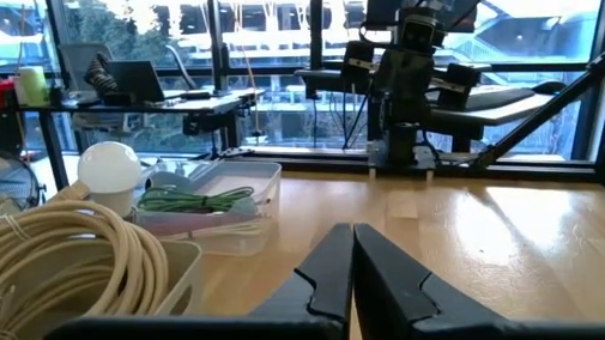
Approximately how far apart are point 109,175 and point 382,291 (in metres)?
0.378

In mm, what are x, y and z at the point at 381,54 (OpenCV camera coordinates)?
(125, -183, 610)

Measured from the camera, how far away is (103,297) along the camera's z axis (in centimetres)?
26.4

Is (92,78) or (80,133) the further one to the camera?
(80,133)

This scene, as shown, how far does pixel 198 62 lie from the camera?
11.373 feet

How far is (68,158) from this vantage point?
3.330m

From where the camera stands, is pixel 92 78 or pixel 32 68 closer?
pixel 32 68

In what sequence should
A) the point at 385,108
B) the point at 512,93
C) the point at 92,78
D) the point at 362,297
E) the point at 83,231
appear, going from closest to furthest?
1. the point at 362,297
2. the point at 83,231
3. the point at 385,108
4. the point at 512,93
5. the point at 92,78

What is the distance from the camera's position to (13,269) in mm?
306

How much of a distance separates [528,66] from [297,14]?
194.5 centimetres

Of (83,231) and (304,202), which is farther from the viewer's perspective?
(304,202)

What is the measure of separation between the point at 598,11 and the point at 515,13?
618 millimetres

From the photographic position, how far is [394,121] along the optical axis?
72.1 cm

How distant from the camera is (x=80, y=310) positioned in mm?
352

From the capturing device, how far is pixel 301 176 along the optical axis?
76.5 cm

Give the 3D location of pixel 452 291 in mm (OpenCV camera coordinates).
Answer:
(26, 21, 66)

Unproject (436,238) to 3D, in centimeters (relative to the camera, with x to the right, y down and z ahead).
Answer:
(17.8, 9.1, 50.7)

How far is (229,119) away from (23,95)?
1.157m

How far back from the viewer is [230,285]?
16.62 inches

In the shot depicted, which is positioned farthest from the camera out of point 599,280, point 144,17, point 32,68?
point 144,17

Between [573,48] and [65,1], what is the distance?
4298 millimetres

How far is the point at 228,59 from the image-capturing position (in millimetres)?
3448

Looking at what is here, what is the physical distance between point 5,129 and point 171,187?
311.1 cm
